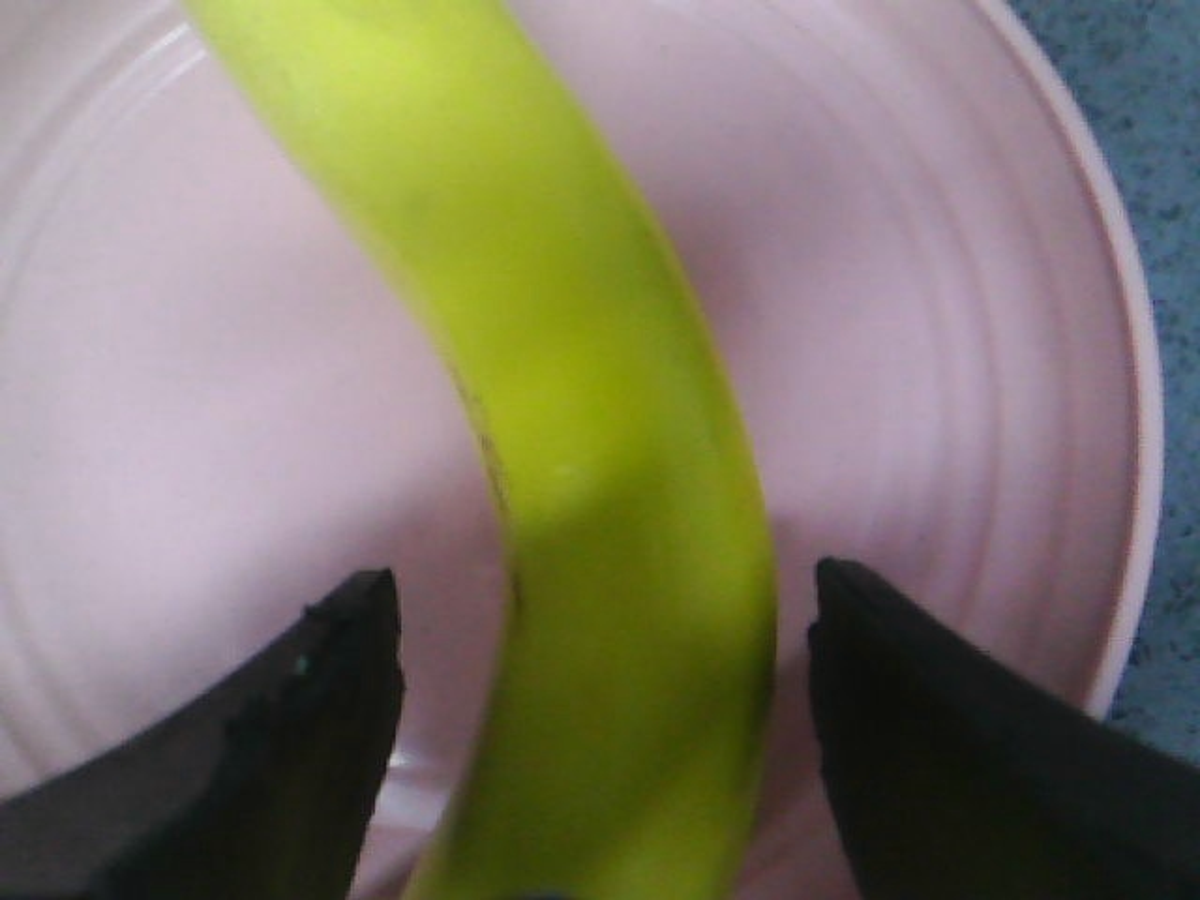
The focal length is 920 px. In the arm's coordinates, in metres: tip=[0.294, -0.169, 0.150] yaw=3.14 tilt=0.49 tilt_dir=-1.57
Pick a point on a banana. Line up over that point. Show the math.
Banana: pixel (610, 786)
Going straight down, the gripper lands at: (598, 675)
Gap right in the picture ≈ 0.002 m
Gap up in the picture ≈ -0.011 m
Picture right, in the arm's axes = (cos(yaw), sin(yaw)) = (cos(3.14), sin(3.14)) = (-1.000, 0.002)
Picture up, in the arm's axes = (-sin(yaw), cos(yaw)) = (-0.002, -1.000)
Move = gap right × picture right + gap up × picture up = 0.002 × (-1.000, 0.002) + (-0.011) × (-0.002, -1.000) = (-0.002, 0.011) m
New position = tip + move = (0.294, -0.169) + (-0.002, 0.011) = (0.292, -0.158) m
Length of the move = √((-0.002)² + 0.011²) = 0.011 m
Lined up before moving (within 0.02 m)? 0.011 < 0.02, so yes
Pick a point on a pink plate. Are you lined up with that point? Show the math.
Pink plate: pixel (876, 182)
Going straight down, the gripper lands at: (598, 675)
Gap right in the picture ≈ 0.044 m
Gap up in the picture ≈ 0.076 m
Picture right, in the arm's axes = (cos(yaw), sin(yaw)) = (cos(3.14), sin(3.14)) = (-1.000, 0.002)
Picture up, in the arm's axes = (-sin(yaw), cos(yaw)) = (-0.002, -1.000)
Move = gap right × picture right + gap up × picture up = 0.044 × (-1.000, 0.002) + 0.076 × (-0.002, -1.000) = (-0.044, -0.076) m
New position = tip + move = (0.294, -0.169) + (-0.044, -0.076) = (0.250, -0.245) m
Length of the move = √((-0.044)² + (-0.076)²) = 0.088 m
Lined up (within 0.02 m)? 0.088 ≥ 0.02, so no
